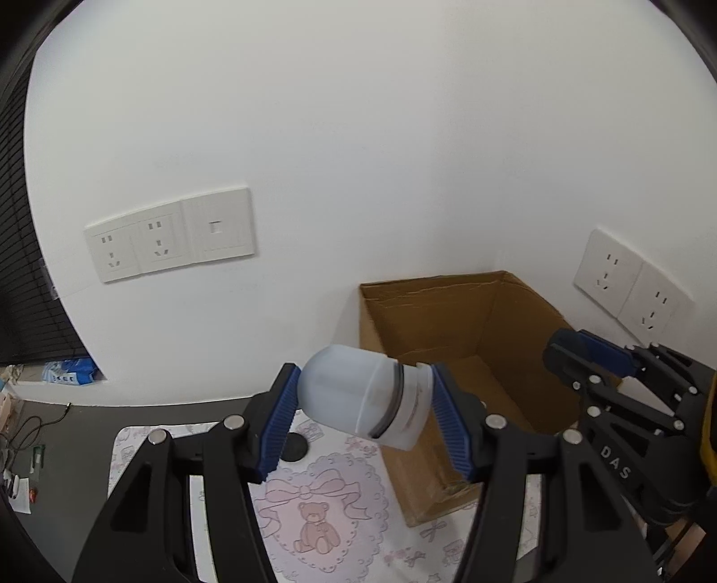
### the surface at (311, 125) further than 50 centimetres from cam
no

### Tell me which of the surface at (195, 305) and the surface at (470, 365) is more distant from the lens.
the surface at (470, 365)

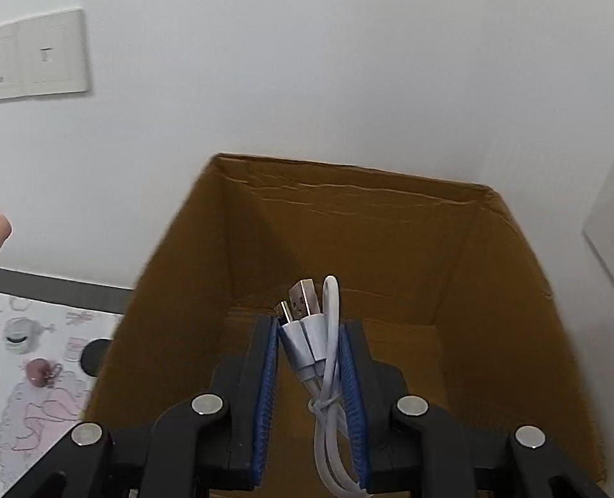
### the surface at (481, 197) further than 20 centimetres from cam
yes

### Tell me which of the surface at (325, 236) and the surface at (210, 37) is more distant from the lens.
the surface at (325, 236)

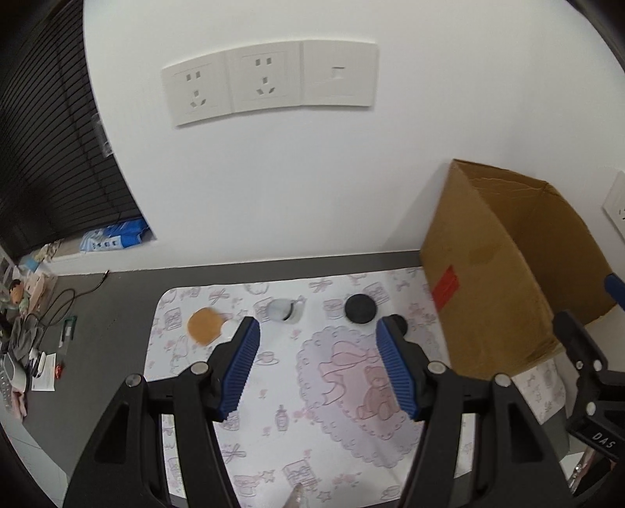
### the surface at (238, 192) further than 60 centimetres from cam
no

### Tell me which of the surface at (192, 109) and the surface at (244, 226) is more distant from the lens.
the surface at (244, 226)

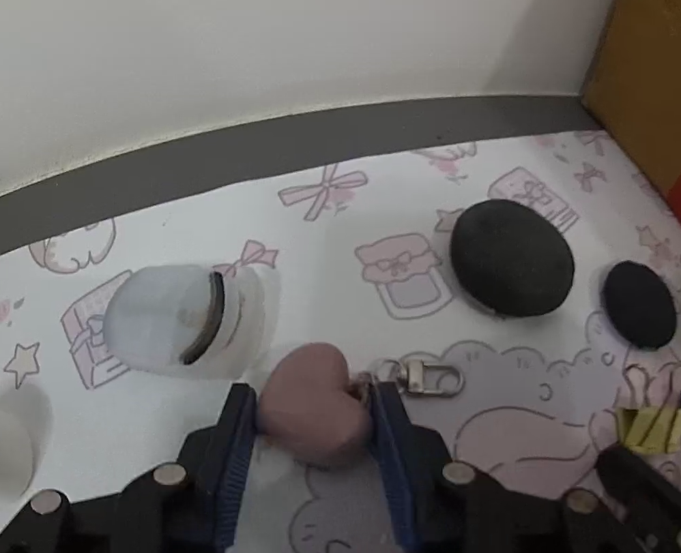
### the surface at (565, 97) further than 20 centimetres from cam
yes

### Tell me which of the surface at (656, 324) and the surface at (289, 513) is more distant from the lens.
the surface at (656, 324)

